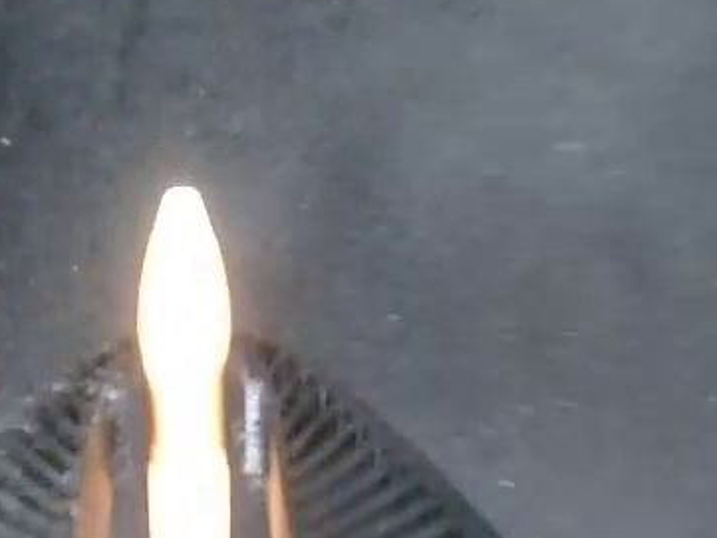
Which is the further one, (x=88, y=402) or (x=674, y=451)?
(x=674, y=451)

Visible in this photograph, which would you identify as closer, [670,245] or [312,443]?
[312,443]

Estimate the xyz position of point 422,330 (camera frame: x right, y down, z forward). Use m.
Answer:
(0.011, 0.011, 0.160)

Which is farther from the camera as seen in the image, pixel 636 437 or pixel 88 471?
pixel 636 437

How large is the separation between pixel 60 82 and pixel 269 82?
0.033 m

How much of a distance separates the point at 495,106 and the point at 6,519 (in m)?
0.097

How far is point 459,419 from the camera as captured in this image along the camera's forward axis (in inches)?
6.54

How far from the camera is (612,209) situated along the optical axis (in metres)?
0.157

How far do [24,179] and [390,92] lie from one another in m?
0.060

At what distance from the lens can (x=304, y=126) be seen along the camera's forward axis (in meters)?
0.144

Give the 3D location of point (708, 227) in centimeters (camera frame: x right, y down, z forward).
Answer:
(5.8, -0.7, 16.1)

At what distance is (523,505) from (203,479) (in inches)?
2.73

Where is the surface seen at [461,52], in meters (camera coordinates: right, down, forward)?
(0.016, -0.034, 0.144)

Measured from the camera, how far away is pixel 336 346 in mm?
158

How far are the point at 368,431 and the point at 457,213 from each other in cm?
5.5

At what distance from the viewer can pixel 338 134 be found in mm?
145

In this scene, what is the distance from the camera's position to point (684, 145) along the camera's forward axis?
155 mm

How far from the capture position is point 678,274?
0.163 meters

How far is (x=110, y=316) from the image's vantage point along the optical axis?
15.0 centimetres

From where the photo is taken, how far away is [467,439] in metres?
0.168
